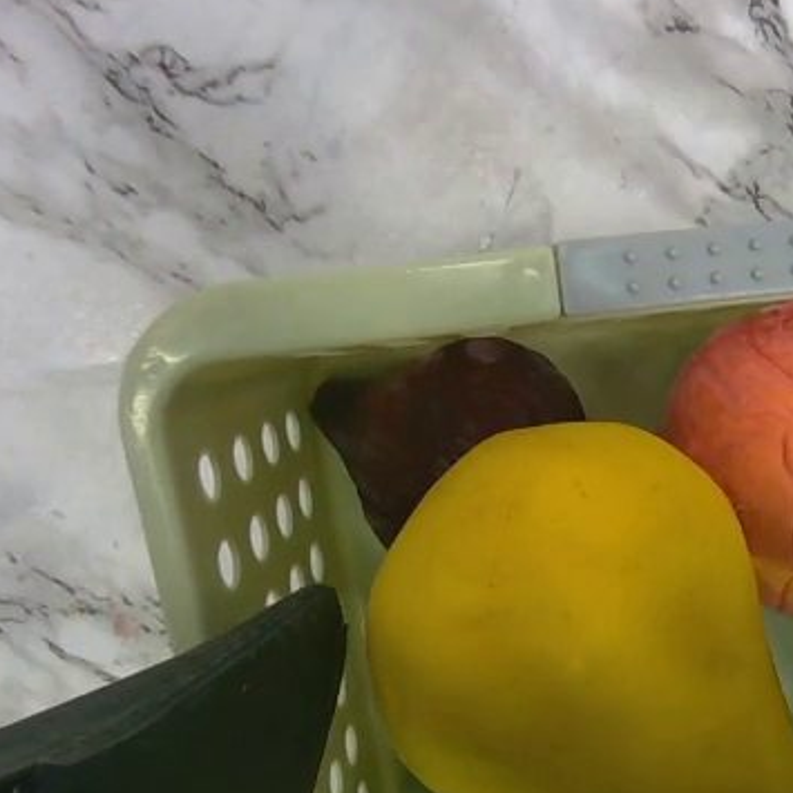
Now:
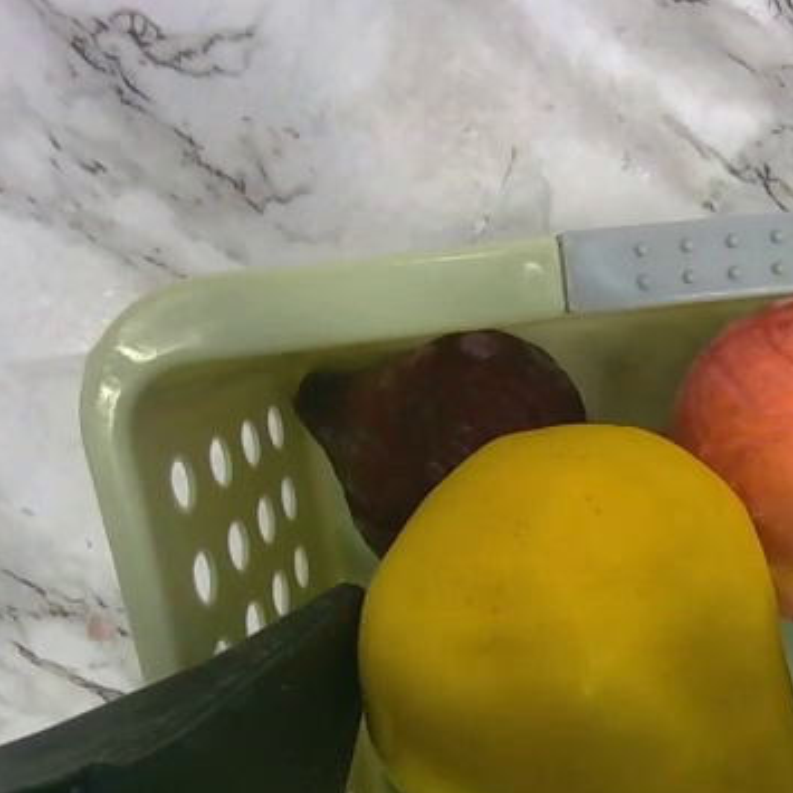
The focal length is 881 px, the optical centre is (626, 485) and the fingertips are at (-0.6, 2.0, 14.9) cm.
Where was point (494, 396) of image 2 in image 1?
[498, 398]
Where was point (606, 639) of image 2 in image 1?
[592, 614]
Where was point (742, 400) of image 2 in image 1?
[727, 400]
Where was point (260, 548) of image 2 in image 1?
[278, 542]
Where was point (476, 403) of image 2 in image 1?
[481, 404]
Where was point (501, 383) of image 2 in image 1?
[504, 386]
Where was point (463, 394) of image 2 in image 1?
[469, 396]
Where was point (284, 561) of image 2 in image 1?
[300, 556]
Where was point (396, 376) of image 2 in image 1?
[406, 381]
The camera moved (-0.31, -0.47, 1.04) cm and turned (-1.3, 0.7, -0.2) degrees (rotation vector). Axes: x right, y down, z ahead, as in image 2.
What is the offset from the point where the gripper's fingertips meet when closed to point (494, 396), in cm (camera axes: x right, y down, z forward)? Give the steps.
Match in image 1: (498, 398)
Lens distortion: small
Corrected for the turn = (498, 398) rotated by (1.3, -0.7, 0.2) degrees = (487, 377)
Disparity in y = 377 − 396 = -19 px
Pixels from centre = 377 − 485 = -108 px
Depth = (focal length × move down − pixels from centre × move ahead) / disparity = (881 × (-0.47) − (-108) × 1.04) / (-19) = (-414.07 − (-112.32)) / (-19) = -301.75 / (-19) = 15.9 cm
Right of the camera = (x − centre x) × depth / focal length = (494 − 626) × 15.9 / 881 = -2.4 cm
Down from the camera = (y − centre y) × depth / focal length = (396 − 485) × 15.9 / 881 = -1.6 cm
From the fingertips = (right, down, depth) − fingertips = (-2.4, -1.6, 15.9) − (-0.6, 2.0, 14.9) = (-1.8, -3.6, 1.0) cm
Would the fingertips close on that exact spot? no
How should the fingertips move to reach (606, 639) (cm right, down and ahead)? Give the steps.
Match in image 1: (592, 614)
Lens distortion: small
Corrected for the turn = (592, 614) rotated by (1.3, -0.7, 0.2) degrees = (581, 594)
Disparity in y = 594 − 639 = -45 px
Pixels from centre = 594 − 485 = 109 px
Depth = (focal length × move down − pixels from centre × move ahead) / disparity = (881 × (-0.47) − 109 × 1.04) / (-45) = (-414.07 − 113.36) / (-45) = -527.43 / (-45) = 11.7 cm
Right of the camera = (x − centre x) × depth / focal length = (606 − 626) × 11.7 / 881 = -0.3 cm
Down from the camera = (y − centre y) × depth / focal length = (639 − 485) × 11.7 / 881 = 2.0 cm
From the fingertips = (right, down, depth) − fingertips = (-0.3, 2.0, 11.7) − (-0.6, 2.0, 14.9) = (0.3, 0.0, -3.2) cm
Would the fingertips close on that exact spot? no
